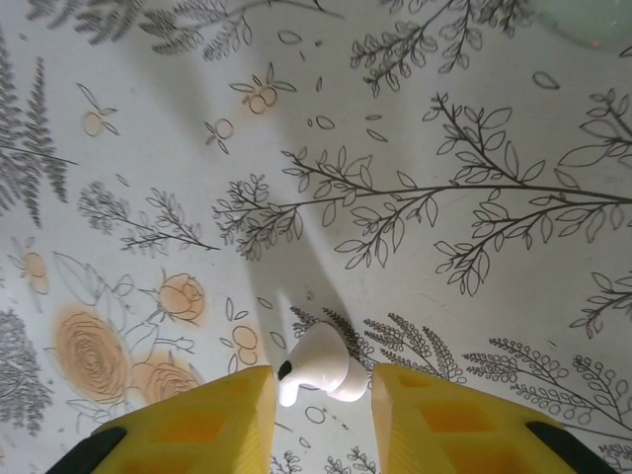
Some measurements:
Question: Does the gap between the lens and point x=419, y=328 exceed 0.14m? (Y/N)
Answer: N

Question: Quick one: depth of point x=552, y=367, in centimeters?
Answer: It's roughly 9.1cm from the lens.

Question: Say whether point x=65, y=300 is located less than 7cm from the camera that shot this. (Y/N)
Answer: N

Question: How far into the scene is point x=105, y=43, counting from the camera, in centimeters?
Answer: Maybe 12.0cm.

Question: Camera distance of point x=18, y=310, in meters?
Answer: About 0.164m.

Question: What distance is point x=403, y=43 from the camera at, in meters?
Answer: I'd say 0.090m.

